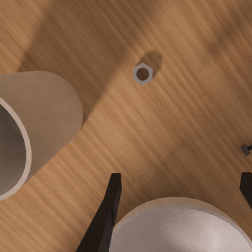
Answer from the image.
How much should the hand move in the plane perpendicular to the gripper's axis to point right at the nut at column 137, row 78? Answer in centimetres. Left: 3.1 cm, then up: 5.7 cm.
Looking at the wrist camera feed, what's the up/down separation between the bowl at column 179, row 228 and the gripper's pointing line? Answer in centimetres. Down: 9.2 cm.
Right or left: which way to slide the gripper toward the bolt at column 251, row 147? Right.
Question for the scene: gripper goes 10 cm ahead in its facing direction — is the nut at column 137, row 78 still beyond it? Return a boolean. False
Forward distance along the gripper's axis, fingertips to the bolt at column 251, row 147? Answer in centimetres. 5.7 cm.
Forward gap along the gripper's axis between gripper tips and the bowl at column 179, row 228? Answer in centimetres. 5.7 cm.
